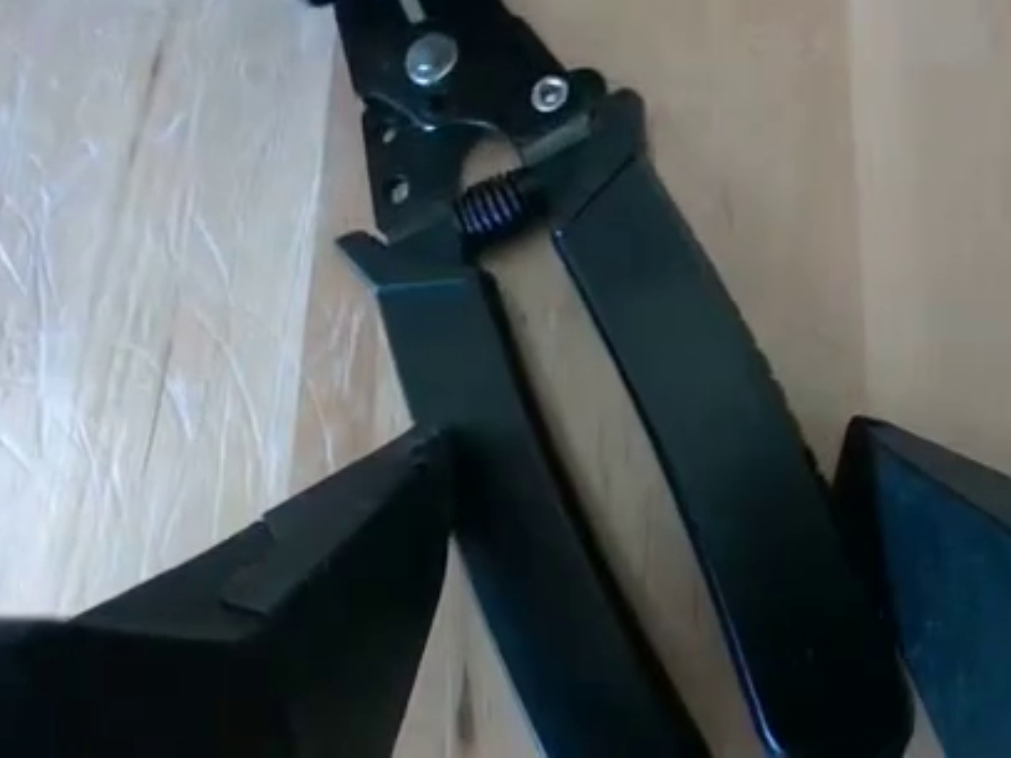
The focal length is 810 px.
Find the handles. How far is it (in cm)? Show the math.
Location: (634, 361)
Endpoints: (662, 466), (791, 412)
Size in pixels = √((791 − 662)² + (466 − 412)²) = 140 px
True size ≈ 1.6 cm
Distance = focal length × true size ÷ size in pixels = 810 × 1.6 ÷ 140 = 9.3 cm
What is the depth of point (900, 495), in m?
0.090
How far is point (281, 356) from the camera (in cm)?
11.5
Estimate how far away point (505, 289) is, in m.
0.105
